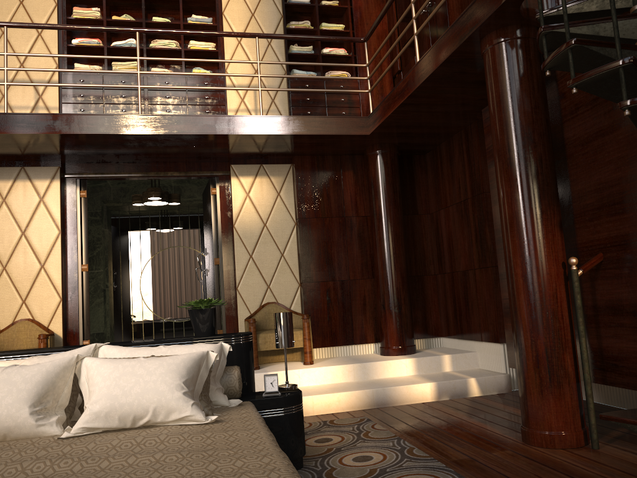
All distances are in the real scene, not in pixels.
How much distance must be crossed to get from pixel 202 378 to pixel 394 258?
300cm

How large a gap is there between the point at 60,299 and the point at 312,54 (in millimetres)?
3388

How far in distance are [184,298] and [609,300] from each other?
5.14m

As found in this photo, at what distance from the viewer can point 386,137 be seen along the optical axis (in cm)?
489

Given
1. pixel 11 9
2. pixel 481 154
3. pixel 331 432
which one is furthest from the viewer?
pixel 11 9

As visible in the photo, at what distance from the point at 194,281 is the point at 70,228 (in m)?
2.13

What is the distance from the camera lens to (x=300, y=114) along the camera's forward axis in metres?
5.51

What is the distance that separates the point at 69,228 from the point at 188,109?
1548 mm

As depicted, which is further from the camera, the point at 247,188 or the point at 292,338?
the point at 247,188

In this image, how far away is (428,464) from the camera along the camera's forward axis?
2598 millimetres

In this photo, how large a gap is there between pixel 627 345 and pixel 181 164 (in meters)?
4.01

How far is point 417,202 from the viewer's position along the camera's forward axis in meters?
5.51

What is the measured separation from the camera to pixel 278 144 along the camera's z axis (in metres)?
4.89

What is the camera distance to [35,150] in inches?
180

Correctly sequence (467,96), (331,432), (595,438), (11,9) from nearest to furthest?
(595,438)
(331,432)
(467,96)
(11,9)

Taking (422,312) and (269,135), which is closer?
(269,135)

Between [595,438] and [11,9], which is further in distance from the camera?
[11,9]

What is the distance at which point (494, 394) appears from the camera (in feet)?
13.9

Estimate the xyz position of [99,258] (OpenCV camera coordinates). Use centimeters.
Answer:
(-253, 23, 637)

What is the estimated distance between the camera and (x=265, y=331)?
15.6 ft

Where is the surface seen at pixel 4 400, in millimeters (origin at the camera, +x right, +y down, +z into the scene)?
(-1105, 568, 1942)

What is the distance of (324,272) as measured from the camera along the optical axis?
520 cm

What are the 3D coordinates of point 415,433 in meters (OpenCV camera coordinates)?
(0.57, 1.14, 3.23)
